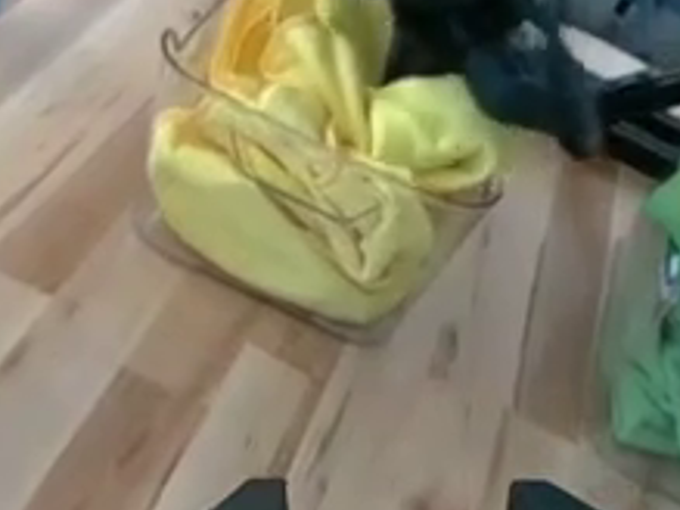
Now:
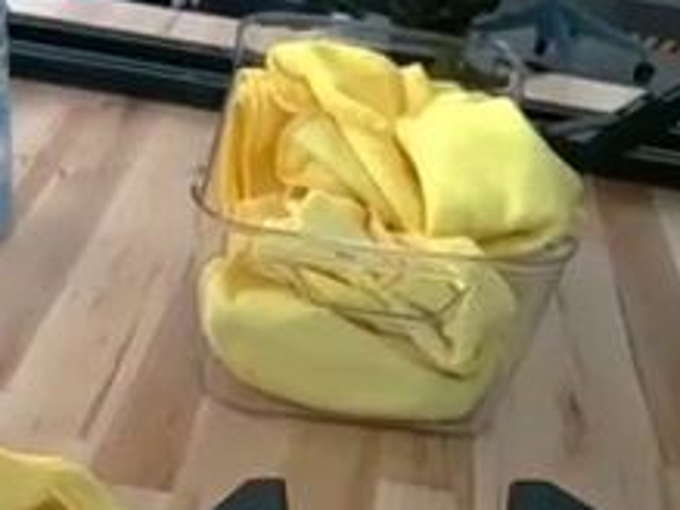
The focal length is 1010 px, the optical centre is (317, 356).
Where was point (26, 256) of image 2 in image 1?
[1, 45]
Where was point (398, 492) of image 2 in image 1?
[260, 359]
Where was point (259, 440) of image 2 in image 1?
[152, 275]
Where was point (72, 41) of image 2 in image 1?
out of view
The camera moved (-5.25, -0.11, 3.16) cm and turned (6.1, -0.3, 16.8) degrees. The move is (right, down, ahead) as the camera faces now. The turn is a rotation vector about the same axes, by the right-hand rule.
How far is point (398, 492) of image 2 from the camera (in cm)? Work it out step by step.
Match in image 1: (260, 359)
Lens distortion: small
With the camera's turn undone = (260, 359) rotated by (-6.1, 0.3, -16.8) degrees = (284, 481)
Disparity in x = 284 − 398 = -114 px
Pixels from centre = 284 − 317 = -33 px
Depth = (focal length × move right − pixels from centre × move ahead) / disparity = (1010 × (-5.25) − (-33) × 3.16) / (-114) = (-5302.5 − (-104.28)) / (-114) = -5198.22 / (-114) = 45.6 cm
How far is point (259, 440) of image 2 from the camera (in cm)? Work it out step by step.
Match in image 1: (152, 275)
Lens distortion: small
With the camera's turn undone = (152, 275) rotated by (-6.1, 0.3, -16.8) degrees = (157, 431)
Disparity in x = 157 − 259 = -102 px
Pixels from centre = 157 − 317 = -160 px
Depth = (focal length × move right − pixels from centre × move ahead) / disparity = (1010 × (-5.25) − (-160) × 3.16) / (-102) = (-5302.5 − (-505.6)) / (-102) = -4796.9 / (-102) = 47.0 cm
